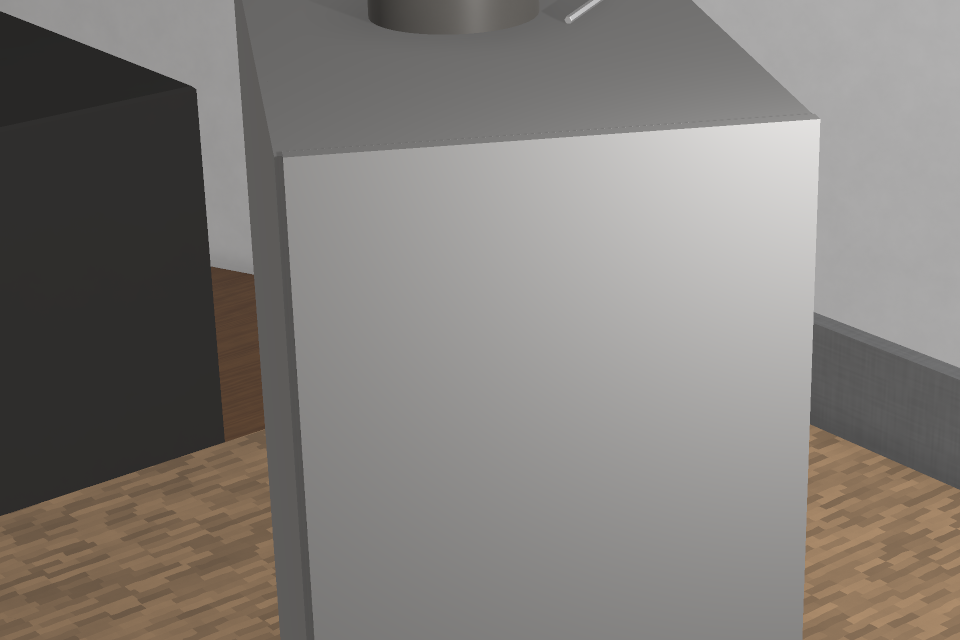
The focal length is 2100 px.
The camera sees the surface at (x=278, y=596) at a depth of 1.44 metres.
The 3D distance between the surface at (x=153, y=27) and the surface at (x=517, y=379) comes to 3.22 metres.
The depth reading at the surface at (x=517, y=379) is 0.93 metres.
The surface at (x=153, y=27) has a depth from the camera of 4.04 metres.
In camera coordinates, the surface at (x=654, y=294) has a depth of 0.93 metres.
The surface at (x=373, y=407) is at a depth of 0.93 metres.
